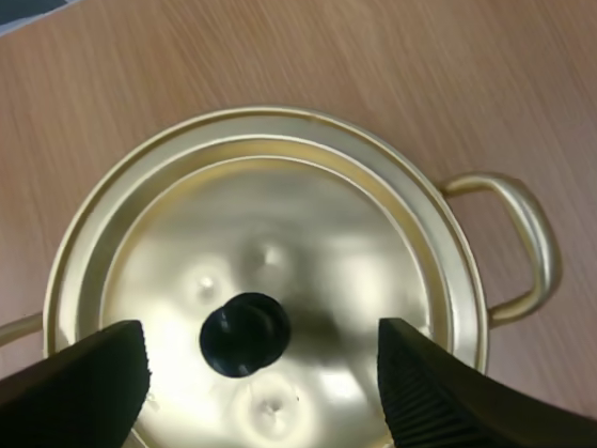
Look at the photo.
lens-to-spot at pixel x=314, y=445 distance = 163 mm.
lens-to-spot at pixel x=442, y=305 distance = 157 mm.
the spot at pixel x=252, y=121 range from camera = 171 mm.
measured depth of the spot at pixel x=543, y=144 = 220 mm.
